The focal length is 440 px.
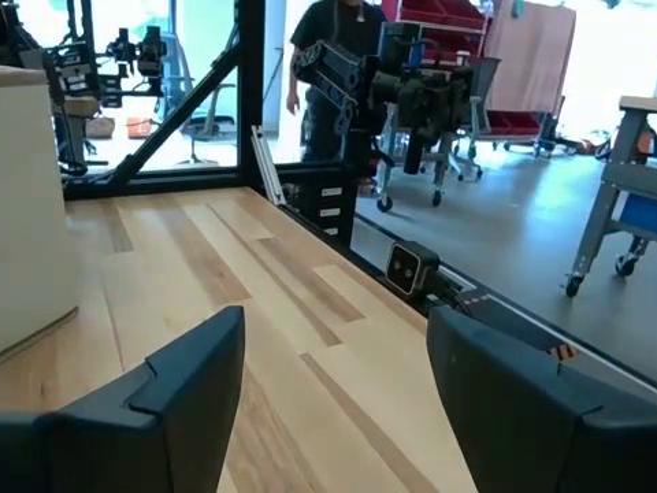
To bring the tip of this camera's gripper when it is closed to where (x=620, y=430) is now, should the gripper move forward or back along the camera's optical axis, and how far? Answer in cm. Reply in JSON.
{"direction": "back", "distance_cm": 5.6}

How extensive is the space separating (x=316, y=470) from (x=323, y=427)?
1.10 inches

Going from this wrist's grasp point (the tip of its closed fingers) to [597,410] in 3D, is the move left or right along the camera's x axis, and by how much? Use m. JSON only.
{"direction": "right", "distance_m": 0.033}

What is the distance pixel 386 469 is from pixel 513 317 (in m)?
0.20

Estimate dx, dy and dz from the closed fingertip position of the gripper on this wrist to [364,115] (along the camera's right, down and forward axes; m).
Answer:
(0.064, -0.266, 0.733)

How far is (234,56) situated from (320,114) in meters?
0.23

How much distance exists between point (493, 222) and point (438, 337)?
103.36 inches

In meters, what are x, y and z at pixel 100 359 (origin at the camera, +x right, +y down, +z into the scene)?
(-0.155, 0.077, 0.289)

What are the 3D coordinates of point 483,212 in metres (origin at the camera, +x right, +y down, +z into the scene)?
(0.910, -0.197, 2.682)

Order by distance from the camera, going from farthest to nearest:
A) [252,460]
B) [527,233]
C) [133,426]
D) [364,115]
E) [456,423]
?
[527,233] → [364,115] → [252,460] → [456,423] → [133,426]

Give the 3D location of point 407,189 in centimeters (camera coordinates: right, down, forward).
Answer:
(50.8, -37.1, 295.3)

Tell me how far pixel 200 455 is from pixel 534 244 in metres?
2.53

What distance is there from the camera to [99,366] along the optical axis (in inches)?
11.16

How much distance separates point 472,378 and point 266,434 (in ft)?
0.65

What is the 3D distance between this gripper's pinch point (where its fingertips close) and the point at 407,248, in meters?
0.35

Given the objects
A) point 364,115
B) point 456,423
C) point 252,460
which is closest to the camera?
point 456,423

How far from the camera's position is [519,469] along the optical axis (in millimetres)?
71

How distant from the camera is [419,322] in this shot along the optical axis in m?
0.36

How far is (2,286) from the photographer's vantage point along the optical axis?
0.31m

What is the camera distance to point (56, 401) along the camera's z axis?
0.25m

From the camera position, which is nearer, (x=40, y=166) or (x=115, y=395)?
(x=115, y=395)

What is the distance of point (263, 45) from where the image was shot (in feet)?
2.33

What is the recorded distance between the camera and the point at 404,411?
27.8 cm

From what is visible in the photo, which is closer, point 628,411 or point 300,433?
point 628,411

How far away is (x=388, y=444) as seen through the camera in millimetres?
255

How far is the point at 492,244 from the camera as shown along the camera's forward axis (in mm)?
2311
